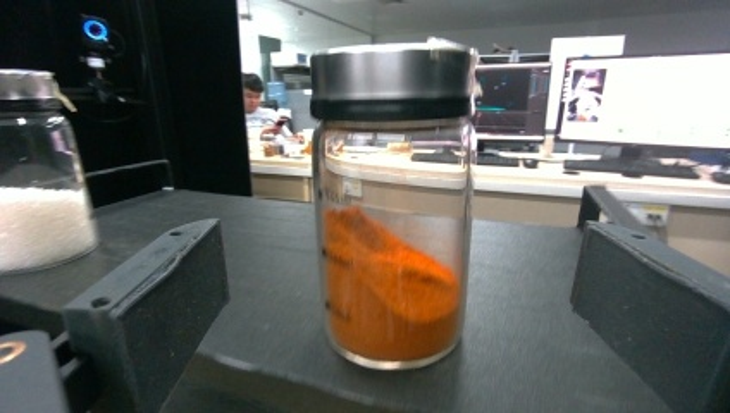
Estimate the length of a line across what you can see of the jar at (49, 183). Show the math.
Physical size ≈ 10.5 cm
Endpoints: (49, 73), (49, 265)
Apparent size = 265 - 73 = 192 px
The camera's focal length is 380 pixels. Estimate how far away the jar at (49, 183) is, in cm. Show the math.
Distance = focal length × physical size / apparent size = 380 × 10.5 / 192 = 20.8 cm
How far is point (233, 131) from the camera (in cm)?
141.1
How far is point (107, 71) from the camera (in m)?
1.22
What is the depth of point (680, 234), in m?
1.28
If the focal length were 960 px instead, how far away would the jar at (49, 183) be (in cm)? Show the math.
Distance = focal length × physical size / apparent size = 960 × 10.5 / 192 = 52.5 cm
